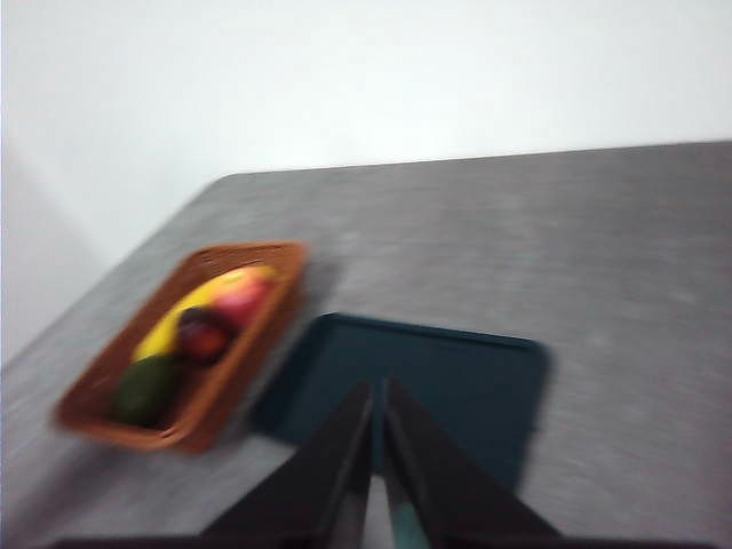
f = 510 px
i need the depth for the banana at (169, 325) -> ~60.5 cm
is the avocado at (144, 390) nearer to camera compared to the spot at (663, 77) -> yep
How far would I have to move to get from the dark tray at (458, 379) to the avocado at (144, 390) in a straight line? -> ~31.4 cm
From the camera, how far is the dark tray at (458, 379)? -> ~47.4 cm
